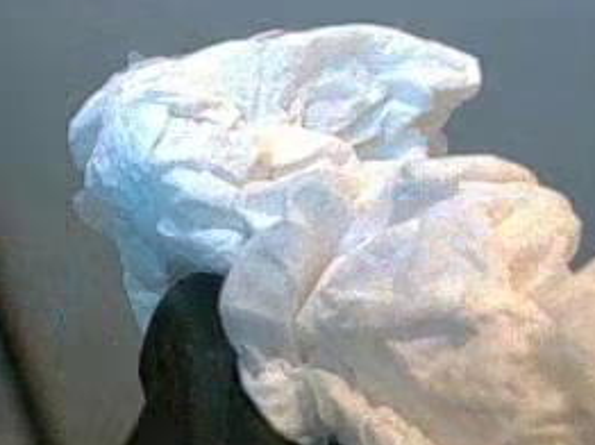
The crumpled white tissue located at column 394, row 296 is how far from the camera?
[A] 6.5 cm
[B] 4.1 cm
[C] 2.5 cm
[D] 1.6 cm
A
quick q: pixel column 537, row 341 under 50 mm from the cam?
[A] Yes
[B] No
B
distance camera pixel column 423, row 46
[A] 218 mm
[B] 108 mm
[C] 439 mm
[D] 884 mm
B
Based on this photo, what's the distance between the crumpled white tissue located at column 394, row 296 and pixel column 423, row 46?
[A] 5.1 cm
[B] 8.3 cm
A
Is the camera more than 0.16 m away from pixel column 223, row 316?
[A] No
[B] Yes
A
